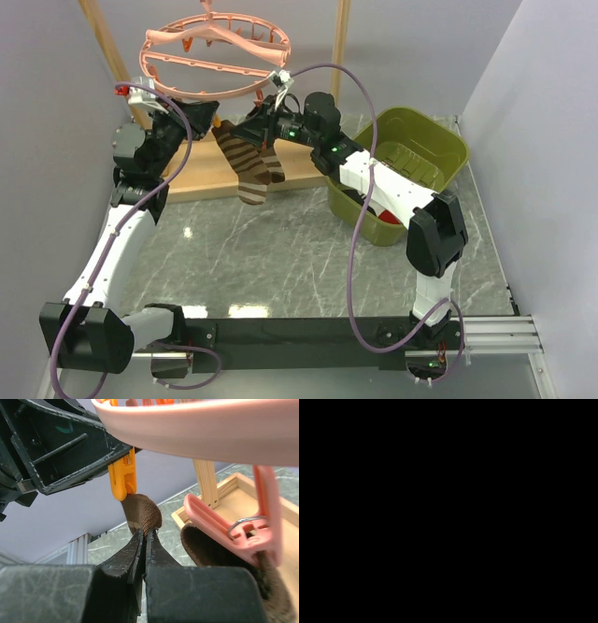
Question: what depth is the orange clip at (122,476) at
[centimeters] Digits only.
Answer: 14.3

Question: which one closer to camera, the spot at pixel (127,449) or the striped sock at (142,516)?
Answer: spot at pixel (127,449)

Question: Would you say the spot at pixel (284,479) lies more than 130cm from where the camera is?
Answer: no

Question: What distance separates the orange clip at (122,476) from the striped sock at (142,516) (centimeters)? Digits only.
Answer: 3.6

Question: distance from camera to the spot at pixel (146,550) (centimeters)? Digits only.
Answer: 10.3

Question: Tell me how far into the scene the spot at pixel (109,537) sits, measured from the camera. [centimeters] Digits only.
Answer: 67.3

